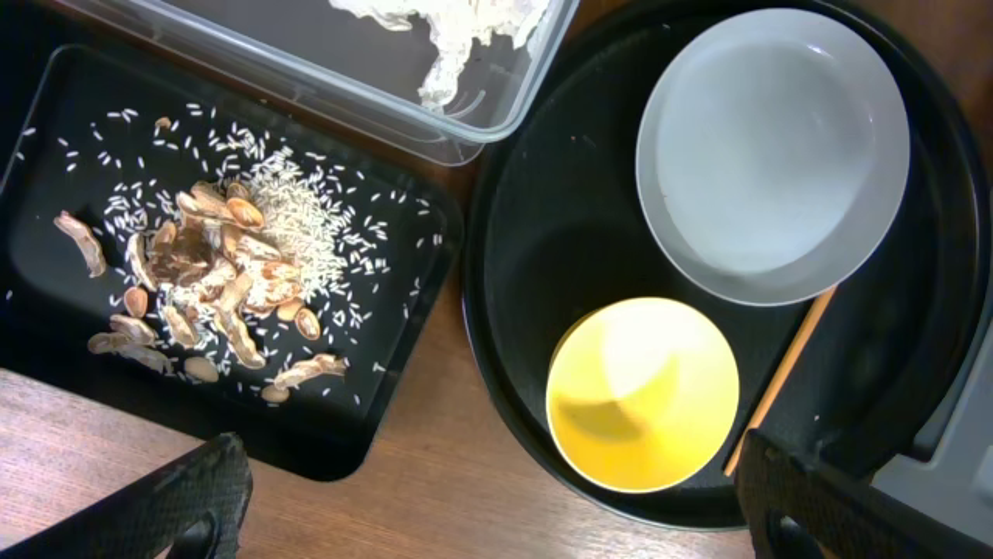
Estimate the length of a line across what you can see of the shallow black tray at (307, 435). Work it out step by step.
Actual size ≈ 19.5 cm
Opposite edges: (138, 413), (270, 110)
Size in the image = sqrt((270 - 138)^2 + (413 - 110)^2) = 331 px
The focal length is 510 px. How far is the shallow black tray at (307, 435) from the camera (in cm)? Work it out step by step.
Distance from the camera = focal length * actual size / size in the image = 510 * 19.5 / 331 = 30.0 cm
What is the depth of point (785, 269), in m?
0.350
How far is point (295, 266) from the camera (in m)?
0.311
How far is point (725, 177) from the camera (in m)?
0.339
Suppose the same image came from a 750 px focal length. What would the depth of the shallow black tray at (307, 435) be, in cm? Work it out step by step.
Distance from the camera = focal length * actual size / size in the image = 750 * 19.5 / 331 = 44.2 cm
